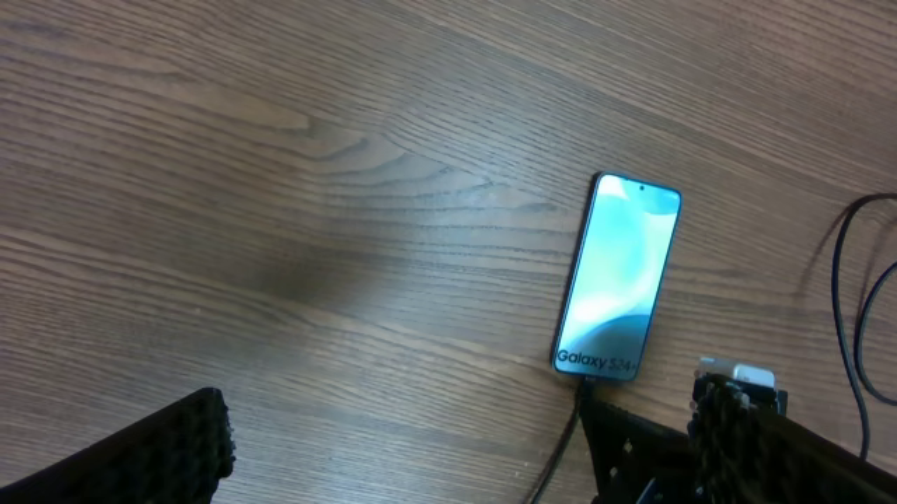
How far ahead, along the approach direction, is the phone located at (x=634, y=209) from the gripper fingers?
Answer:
10.0 inches.
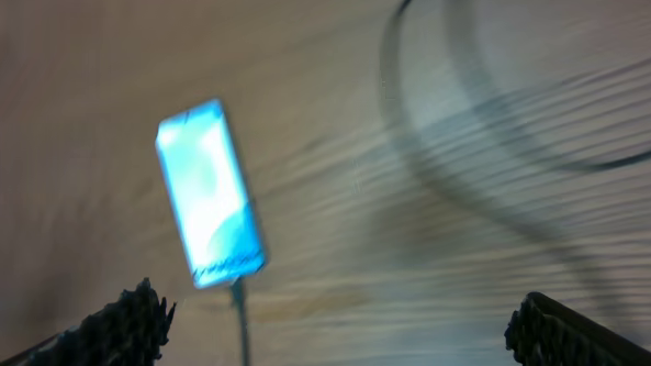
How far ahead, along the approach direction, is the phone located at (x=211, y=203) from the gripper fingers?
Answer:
8.3 inches.
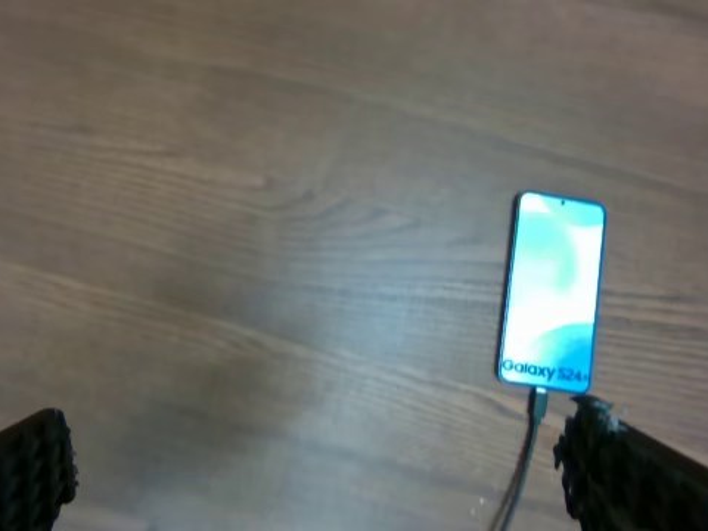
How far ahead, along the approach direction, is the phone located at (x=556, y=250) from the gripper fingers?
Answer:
11.2 inches.
